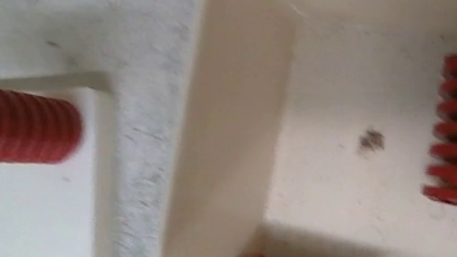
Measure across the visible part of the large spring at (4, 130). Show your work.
Real span ≈ 2.8 cm
Endpoints: (4, 161), (5, 91)
Apparent span = sqrt((5 - 4)^2 + (161 - 91)^2) = 70 px
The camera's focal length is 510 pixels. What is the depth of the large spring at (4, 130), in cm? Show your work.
Depth = focal length * real span / apparent span = 510 * 2.8 / 70 = 20.4 cm
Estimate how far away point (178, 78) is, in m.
0.226
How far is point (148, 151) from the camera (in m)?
0.227
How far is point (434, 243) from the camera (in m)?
0.191
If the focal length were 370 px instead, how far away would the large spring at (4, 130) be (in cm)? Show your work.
Depth = focal length * real span / apparent span = 370 * 2.8 / 70 = 14.8 cm
